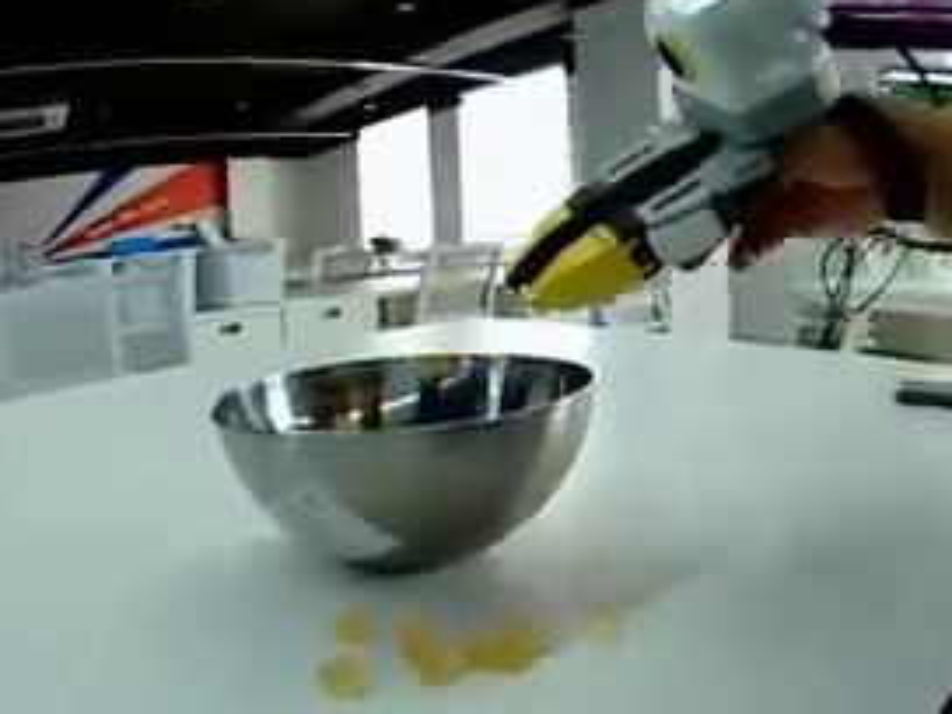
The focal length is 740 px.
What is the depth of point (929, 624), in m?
0.28
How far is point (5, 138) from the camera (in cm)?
514.4
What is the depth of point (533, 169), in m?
5.50
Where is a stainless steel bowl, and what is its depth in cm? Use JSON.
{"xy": [407, 460], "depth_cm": 29.8}
